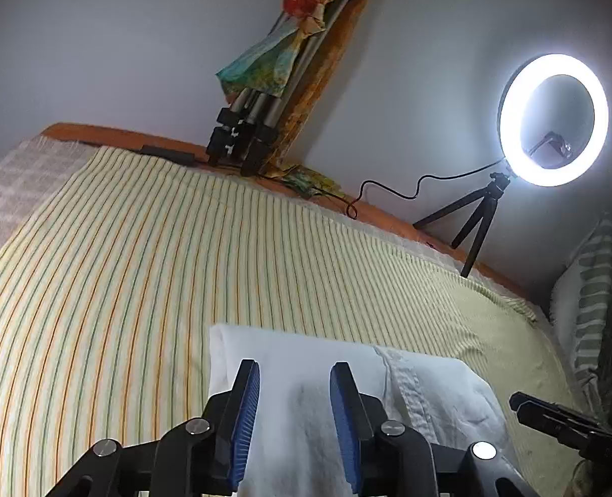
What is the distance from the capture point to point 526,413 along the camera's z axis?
16.9 centimetres

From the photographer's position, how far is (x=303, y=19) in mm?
264

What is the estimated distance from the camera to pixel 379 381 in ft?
0.636

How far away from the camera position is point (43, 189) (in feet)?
0.697

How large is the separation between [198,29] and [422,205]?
1.483 feet

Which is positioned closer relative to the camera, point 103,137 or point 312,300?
point 312,300

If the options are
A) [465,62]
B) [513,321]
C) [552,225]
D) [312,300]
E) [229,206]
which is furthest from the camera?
[552,225]

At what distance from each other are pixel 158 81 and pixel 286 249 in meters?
0.290

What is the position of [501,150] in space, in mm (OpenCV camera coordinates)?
(341, -181, 447)

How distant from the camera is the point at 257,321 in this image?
220mm

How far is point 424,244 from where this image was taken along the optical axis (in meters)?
0.517

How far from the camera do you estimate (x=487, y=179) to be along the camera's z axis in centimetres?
48.2

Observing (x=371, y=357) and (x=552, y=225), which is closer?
(x=371, y=357)

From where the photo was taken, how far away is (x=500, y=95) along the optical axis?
387 millimetres

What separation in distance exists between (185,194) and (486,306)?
47.6 centimetres

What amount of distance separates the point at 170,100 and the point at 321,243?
0.281m

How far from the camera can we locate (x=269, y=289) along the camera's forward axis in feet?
0.825

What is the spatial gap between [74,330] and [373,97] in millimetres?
435

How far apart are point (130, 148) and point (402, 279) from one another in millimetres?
377

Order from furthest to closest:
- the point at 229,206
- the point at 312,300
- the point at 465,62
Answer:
the point at 465,62, the point at 229,206, the point at 312,300

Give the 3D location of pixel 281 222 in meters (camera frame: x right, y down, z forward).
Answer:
(-0.027, -0.029, 0.336)

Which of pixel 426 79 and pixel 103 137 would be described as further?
pixel 426 79

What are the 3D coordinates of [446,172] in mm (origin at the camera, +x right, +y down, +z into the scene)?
(239, -134, 479)
